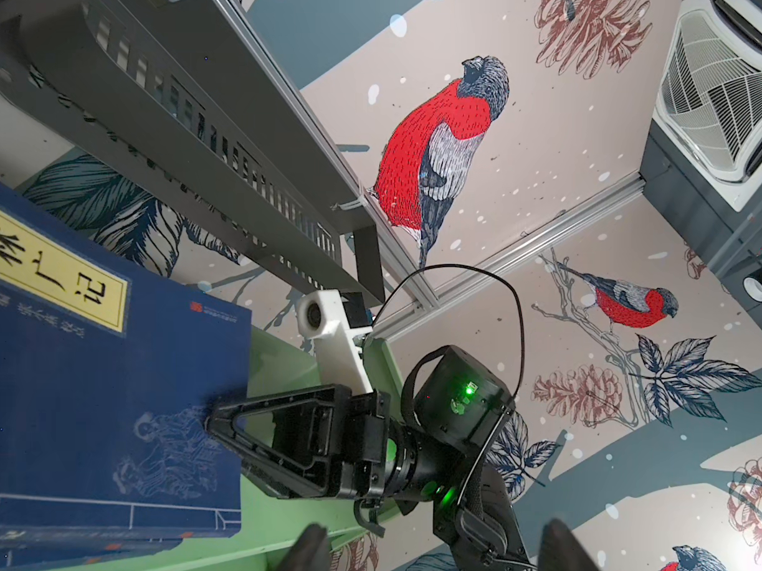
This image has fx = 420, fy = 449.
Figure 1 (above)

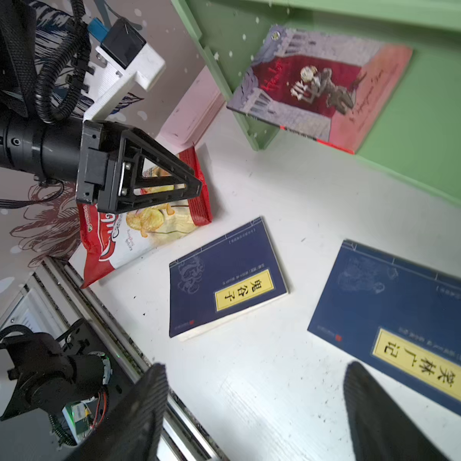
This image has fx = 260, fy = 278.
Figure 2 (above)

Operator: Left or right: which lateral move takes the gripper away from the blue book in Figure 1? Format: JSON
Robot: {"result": "right"}
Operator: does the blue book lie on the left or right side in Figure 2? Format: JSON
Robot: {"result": "right"}
